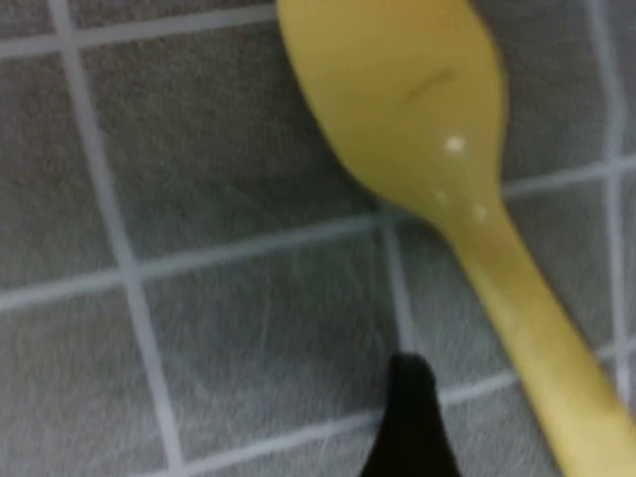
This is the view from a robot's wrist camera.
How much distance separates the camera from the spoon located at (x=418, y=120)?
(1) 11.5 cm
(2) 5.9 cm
1
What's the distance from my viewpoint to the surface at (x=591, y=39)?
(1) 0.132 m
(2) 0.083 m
1
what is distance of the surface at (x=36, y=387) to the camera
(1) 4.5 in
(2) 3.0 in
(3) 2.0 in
1
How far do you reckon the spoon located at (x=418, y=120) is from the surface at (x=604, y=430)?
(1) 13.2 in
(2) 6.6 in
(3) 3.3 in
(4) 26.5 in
3
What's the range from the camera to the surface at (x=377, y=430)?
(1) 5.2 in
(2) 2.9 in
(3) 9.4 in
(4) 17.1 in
1
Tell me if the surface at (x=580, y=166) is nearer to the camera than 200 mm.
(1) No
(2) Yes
2
